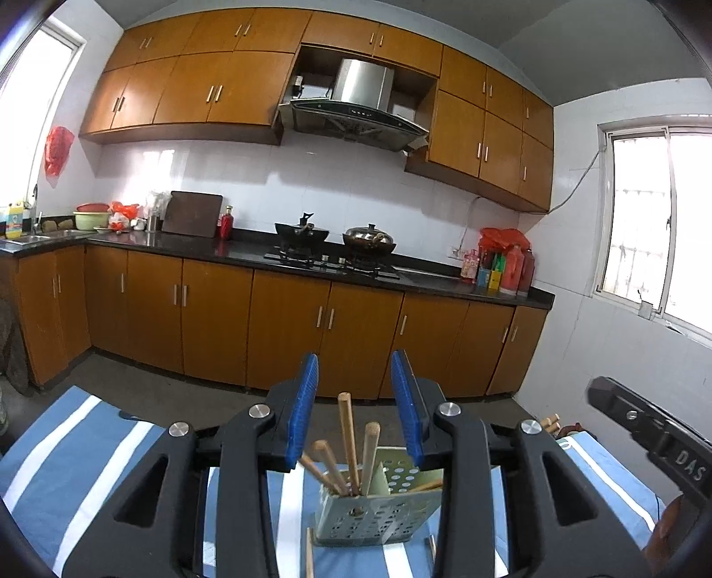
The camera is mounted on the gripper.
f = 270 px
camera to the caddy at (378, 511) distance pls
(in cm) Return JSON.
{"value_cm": 20.5}
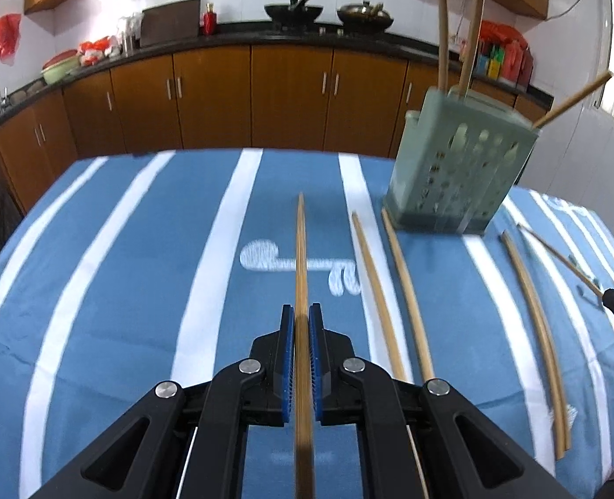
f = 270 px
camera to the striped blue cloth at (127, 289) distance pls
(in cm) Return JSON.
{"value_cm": 18.6}
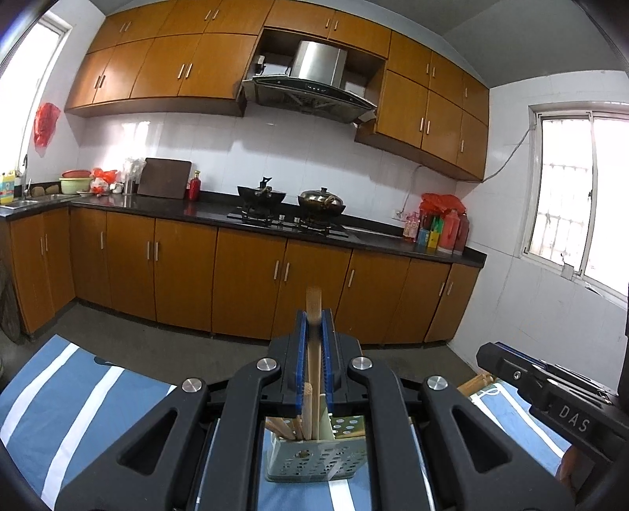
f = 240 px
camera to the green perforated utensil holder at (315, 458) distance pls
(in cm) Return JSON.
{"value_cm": 20.1}
